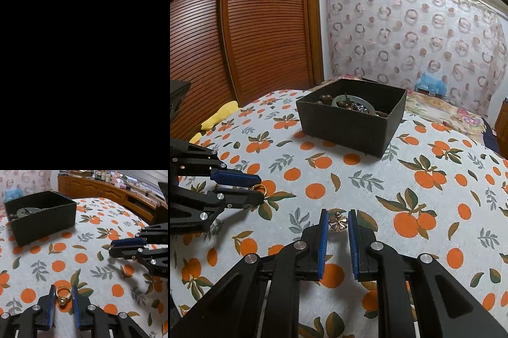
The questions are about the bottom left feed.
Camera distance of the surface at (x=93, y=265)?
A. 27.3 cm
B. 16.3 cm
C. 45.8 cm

B

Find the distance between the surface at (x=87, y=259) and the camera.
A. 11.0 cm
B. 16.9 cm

B

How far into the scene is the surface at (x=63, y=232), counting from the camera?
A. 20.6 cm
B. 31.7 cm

A

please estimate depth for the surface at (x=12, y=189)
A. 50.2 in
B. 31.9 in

A

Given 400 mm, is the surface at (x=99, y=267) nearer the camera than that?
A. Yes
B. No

A

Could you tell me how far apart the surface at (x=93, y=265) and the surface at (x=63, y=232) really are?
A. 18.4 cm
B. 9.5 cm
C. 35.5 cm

B

